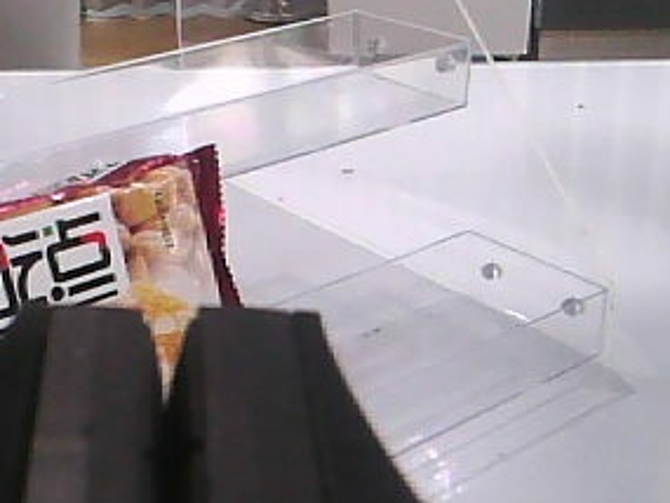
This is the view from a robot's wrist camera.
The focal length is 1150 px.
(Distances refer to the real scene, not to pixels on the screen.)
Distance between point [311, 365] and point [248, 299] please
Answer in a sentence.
Point [311, 365] and point [248, 299] are 18.4 in apart.
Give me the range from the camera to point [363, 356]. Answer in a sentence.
The camera is separated from point [363, 356] by 20.7 in.
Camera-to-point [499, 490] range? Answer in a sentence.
Measured from the camera, point [499, 490] is 17.6 in away.
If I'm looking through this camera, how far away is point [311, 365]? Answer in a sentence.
Measured from the camera, point [311, 365] is 4.1 in away.
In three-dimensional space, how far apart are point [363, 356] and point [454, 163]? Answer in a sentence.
The vector from point [363, 356] to point [454, 163] has a length of 9.7 in.
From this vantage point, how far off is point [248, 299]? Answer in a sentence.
The image puts point [248, 299] at a depth of 22.5 in.
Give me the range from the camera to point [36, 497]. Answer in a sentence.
Judging by eye, point [36, 497] is 3.3 in from the camera.
